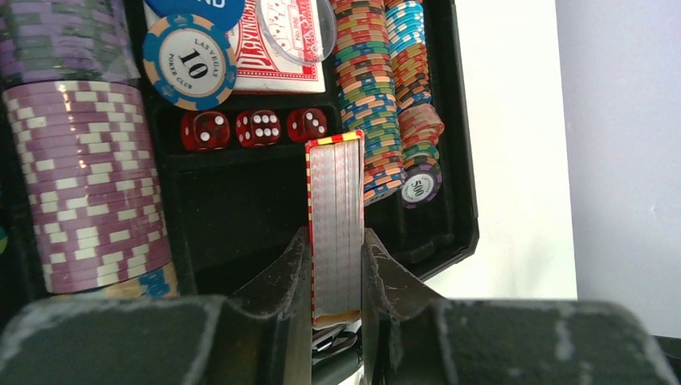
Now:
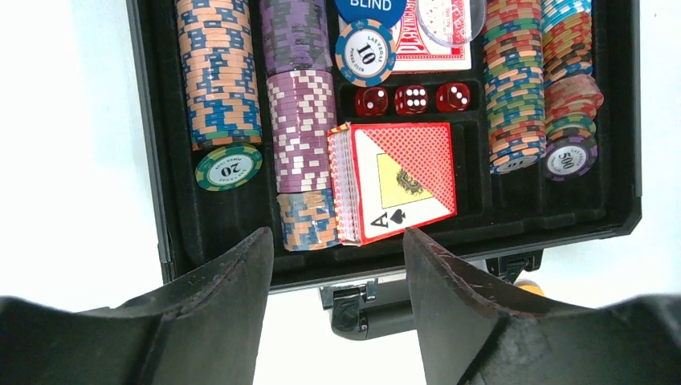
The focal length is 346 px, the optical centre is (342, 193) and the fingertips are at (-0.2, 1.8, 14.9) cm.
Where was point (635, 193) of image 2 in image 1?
[473, 214]
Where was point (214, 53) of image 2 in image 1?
out of view
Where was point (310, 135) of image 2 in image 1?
[108, 191]
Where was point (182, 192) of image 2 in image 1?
out of view
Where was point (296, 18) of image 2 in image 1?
out of view
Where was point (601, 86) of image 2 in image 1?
[439, 115]
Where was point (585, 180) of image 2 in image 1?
[433, 206]
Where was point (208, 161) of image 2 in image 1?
out of view
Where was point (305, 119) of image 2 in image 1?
[96, 165]
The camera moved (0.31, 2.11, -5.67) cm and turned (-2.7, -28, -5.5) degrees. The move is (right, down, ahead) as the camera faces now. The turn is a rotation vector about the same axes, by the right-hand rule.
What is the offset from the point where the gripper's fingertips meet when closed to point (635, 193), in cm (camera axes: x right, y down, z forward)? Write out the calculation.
Match in image 1: (473, 214)
Lens distortion: small
Without the rotation = (473, 214) rotated by (2.7, 28, 5.5) degrees = (731, 231)
Shift in x = 731 - 635 = 96 px
Pixels from centre = 731 - 342 = 389 px
Depth = (focal length × move right - pixels from centre × move ahead) / shift = (346 × 0.31 - 389 × (-5.67)) / 96 = (107.26 - (-2205.63)) / 96 = 2312.89 / 96 = 24.1 cm
Right of the camera ≈ 20.7 cm
Down from the camera ≈ 0.0 cm
From the fingertips = (right, down, depth) - fingertips = (20.7, 0.0, 24.1) - (-0.2, 1.8, 14.9) = (20.9, -1.8, 9.2) cm
Would the fingertips close on that exact spot? no
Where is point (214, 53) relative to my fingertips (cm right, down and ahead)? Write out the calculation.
Match in image 1: out of view, so can't triangulate
Depth by eye ≈ 17.9 cm
Right of the camera = (x - centre x) × depth / focal length = (214 - 342) × 17.9 / 346 = -6.6 cm
Down from the camera = (y - centre y) × depth / focal length = (53 - 193) × 17.9 / 346 = -7.2 cm
From the fingertips = (right, down, depth) - fingertips = (-6.6, -7.2, 17.9) - (-0.2, 1.8, 14.9) = (-6.4, -9.0, 3.0) cm
Would the fingertips close on that exact spot? no
